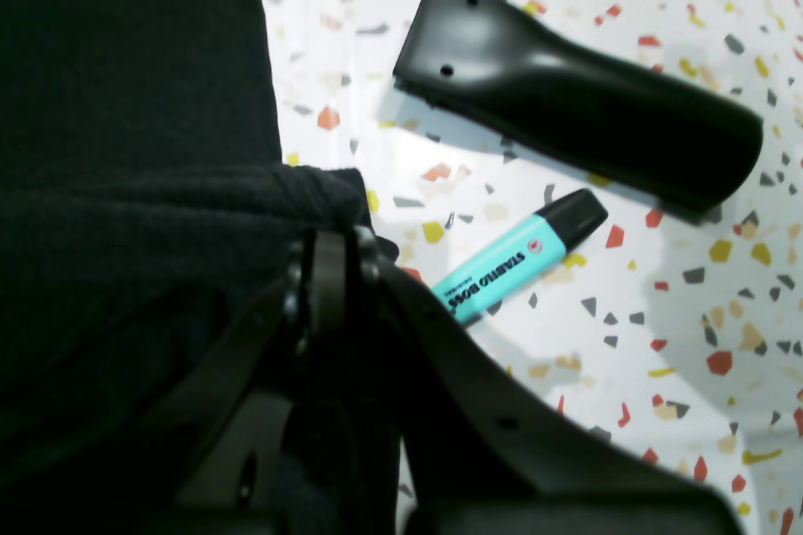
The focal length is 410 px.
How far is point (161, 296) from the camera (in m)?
0.175
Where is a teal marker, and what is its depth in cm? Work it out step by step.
Pixel: (533, 247)
Opposite edges: (507, 233), (537, 275)
Apparent span = sqrt((537 - 507)^2 + (275 - 233)^2) = 52 px
Physical span ≈ 2.5 cm
Depth = focal length * physical span / apparent span = 410 * 2.5 / 52 = 19.7 cm
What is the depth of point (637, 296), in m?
0.217
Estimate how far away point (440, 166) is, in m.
0.223
